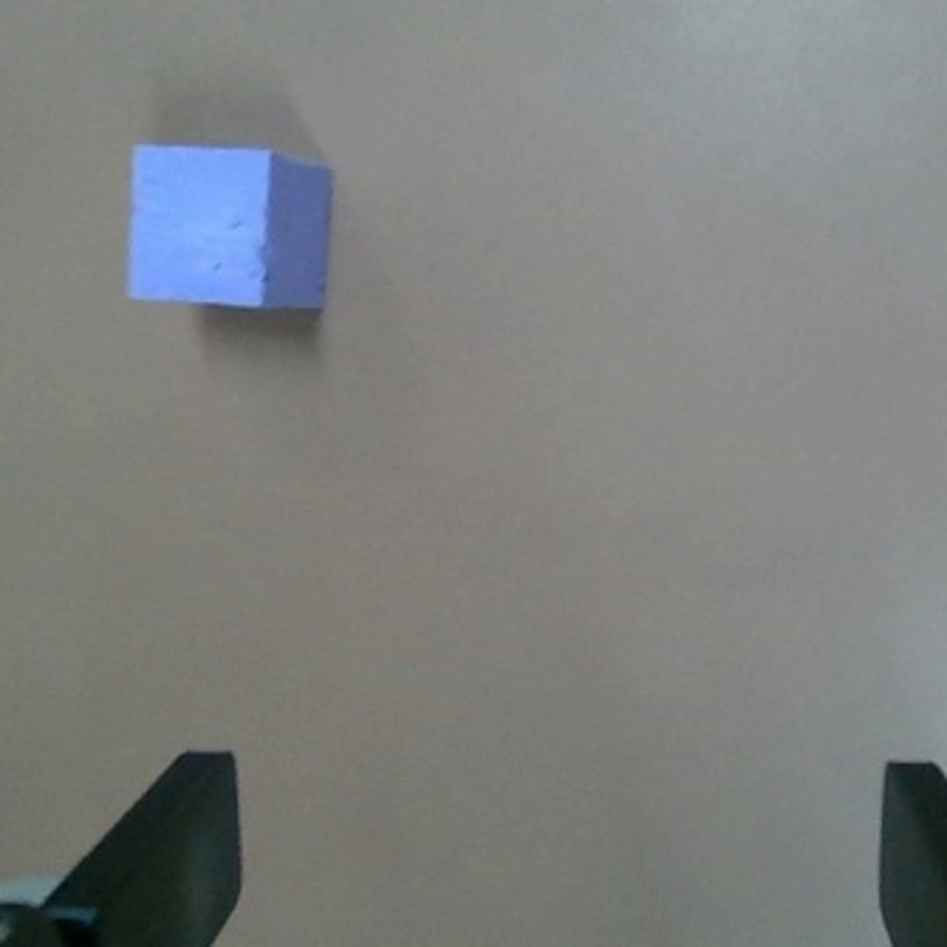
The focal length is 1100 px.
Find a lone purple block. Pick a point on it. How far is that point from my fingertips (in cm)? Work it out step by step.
Where the fingertips would meet: pixel (562, 819), depth ~ 16.4 cm
Lone purple block: pixel (230, 224), depth ~ 43.3 cm
Forward = object depth - fingertip depth = 43.3 - 16.4 = 26.9 cm
Right of the fingertips ~ -14.8 cm
Down from the fingertips ~ -13.4 cm
Distance = sqrt(forward**2 + right**2 + down**2) = sqrt(26.9**2 + (-14.8)**2 + (-13.4)**2) = 33.5 cm
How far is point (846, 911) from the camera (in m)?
0.49
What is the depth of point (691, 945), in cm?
50.2
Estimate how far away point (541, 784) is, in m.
0.50
